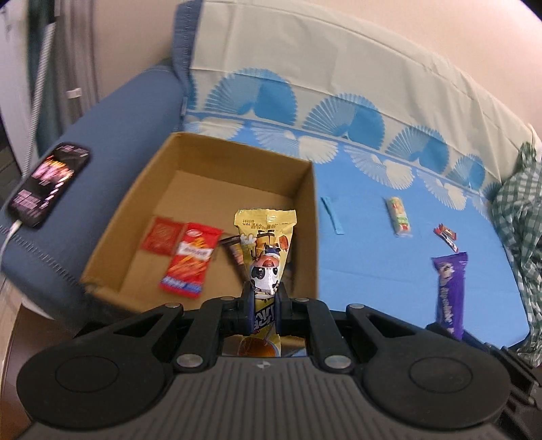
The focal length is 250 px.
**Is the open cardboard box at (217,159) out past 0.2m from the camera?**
yes

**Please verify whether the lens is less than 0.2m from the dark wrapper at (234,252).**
no

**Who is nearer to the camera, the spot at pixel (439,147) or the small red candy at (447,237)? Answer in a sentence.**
Of the spot at pixel (439,147) and the small red candy at (447,237), the lower depth value goes to the small red candy at (447,237).

